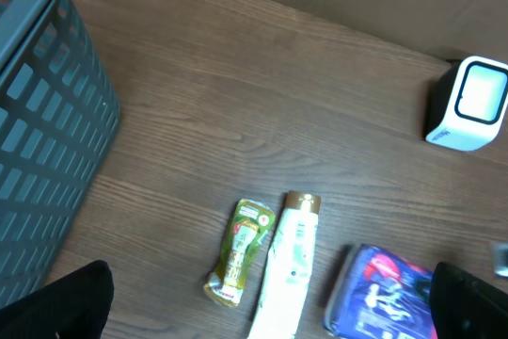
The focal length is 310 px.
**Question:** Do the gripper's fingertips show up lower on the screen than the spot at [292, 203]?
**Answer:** Yes.

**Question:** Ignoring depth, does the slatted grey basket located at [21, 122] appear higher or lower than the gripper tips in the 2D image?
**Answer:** Higher.

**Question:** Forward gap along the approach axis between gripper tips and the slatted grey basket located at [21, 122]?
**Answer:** 155 millimetres.

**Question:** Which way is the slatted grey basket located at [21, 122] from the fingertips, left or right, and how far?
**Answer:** Left 190 millimetres.

